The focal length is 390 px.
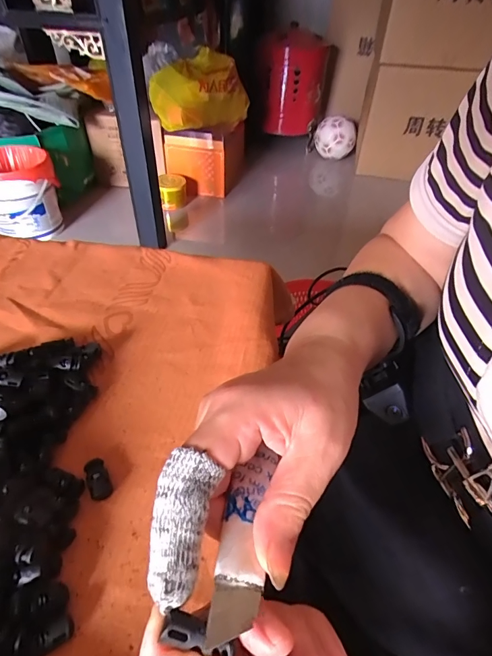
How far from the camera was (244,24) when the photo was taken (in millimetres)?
1764

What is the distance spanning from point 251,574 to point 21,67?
1785 millimetres

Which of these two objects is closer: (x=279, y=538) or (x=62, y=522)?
(x=279, y=538)

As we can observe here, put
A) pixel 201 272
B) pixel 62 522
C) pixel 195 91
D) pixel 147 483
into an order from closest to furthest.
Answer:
pixel 62 522 < pixel 147 483 < pixel 201 272 < pixel 195 91

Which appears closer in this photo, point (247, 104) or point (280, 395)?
point (280, 395)

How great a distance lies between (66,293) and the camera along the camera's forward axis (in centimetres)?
42.1

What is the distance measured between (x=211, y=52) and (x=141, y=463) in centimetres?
174.8

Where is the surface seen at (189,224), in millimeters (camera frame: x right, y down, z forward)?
(-248, -455, 1701)

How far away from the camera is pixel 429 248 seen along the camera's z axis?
31.0 centimetres

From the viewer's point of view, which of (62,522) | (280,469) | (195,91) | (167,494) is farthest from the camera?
(195,91)

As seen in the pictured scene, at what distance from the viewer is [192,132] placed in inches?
62.54

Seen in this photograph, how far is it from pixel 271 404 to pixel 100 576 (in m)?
0.160

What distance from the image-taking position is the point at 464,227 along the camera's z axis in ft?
0.857

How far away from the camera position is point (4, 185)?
122.1 cm

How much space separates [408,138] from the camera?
183.4 centimetres

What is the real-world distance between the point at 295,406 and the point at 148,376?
198mm

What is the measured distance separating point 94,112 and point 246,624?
5.571 ft

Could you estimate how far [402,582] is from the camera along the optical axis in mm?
253

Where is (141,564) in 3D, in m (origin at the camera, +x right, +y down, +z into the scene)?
(-0.062, 0.142, 0.232)

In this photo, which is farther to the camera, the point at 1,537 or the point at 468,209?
the point at 468,209

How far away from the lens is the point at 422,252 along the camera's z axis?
1.029 ft

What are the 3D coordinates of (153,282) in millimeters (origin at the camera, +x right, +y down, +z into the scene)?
(-105, -52, 438)

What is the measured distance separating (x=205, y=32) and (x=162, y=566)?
6.301 ft
